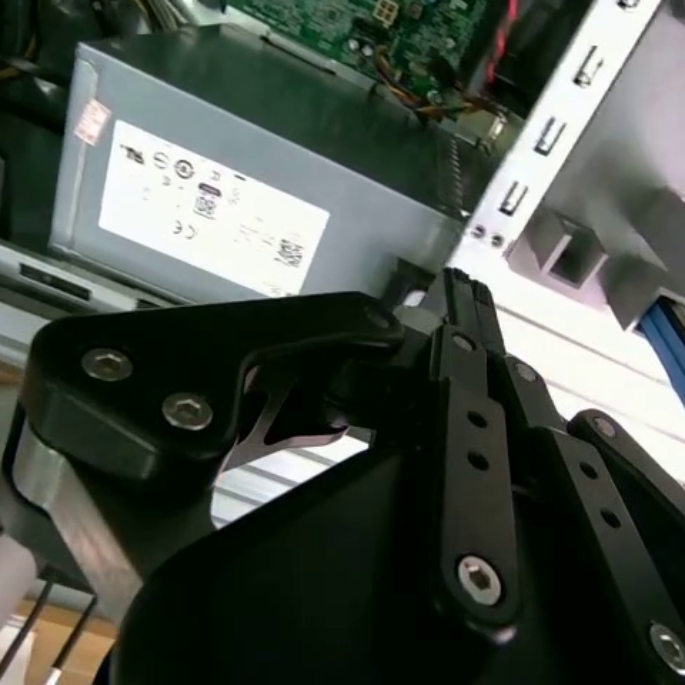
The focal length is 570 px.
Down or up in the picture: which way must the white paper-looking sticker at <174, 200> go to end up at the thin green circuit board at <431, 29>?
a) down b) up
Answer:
b
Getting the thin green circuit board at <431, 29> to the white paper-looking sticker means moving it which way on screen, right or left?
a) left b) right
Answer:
a
